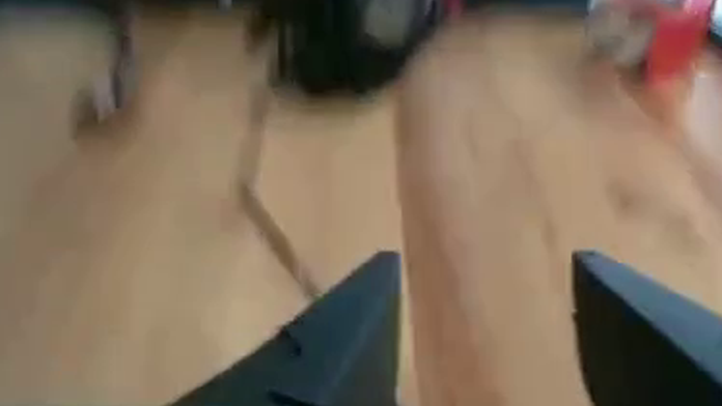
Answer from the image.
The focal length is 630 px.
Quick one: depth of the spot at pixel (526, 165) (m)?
0.421m.
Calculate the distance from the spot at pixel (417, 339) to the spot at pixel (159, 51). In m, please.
0.356m.
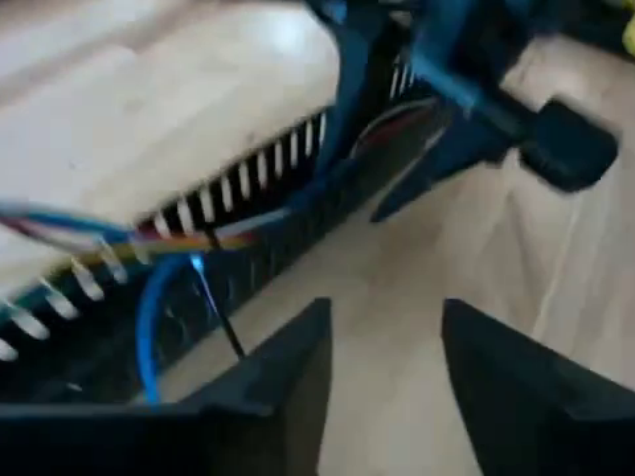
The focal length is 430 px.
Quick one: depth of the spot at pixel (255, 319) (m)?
0.248m.
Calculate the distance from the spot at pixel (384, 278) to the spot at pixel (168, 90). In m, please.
0.239m.
